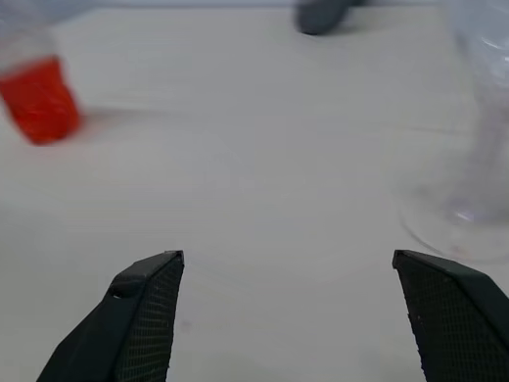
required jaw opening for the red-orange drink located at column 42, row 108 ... 57 mm
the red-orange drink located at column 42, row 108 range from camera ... 346 mm
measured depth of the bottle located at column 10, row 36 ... 309 mm
